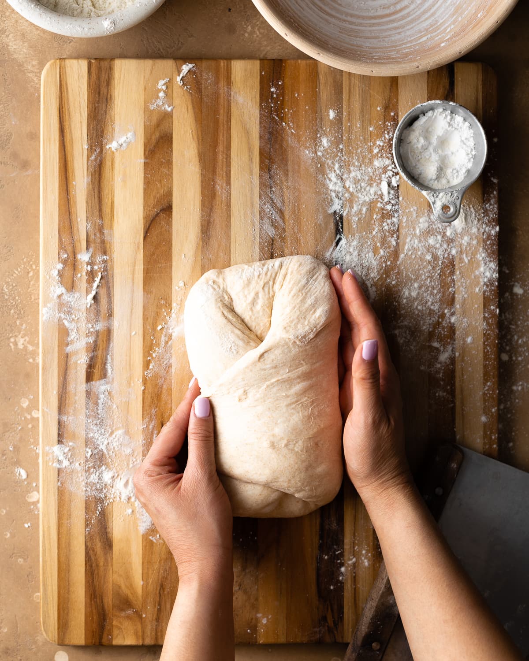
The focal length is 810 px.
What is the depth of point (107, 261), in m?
0.641
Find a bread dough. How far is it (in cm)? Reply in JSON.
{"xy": [271, 382], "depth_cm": 58.6}
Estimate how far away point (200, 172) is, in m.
0.642
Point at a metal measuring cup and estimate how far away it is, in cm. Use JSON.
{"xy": [452, 194], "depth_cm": 61.9}
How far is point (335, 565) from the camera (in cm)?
64.1
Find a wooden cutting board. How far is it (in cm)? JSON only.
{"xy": [195, 230], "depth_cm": 64.2}
